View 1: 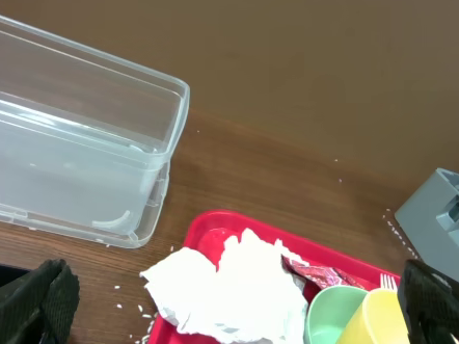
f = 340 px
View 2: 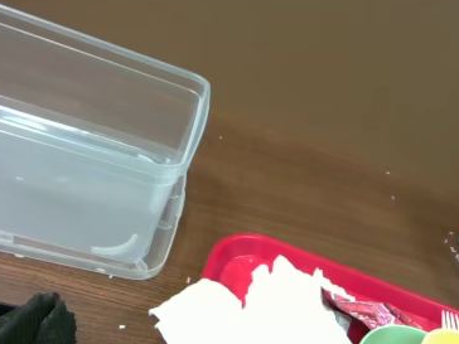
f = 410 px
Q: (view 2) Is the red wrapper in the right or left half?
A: right
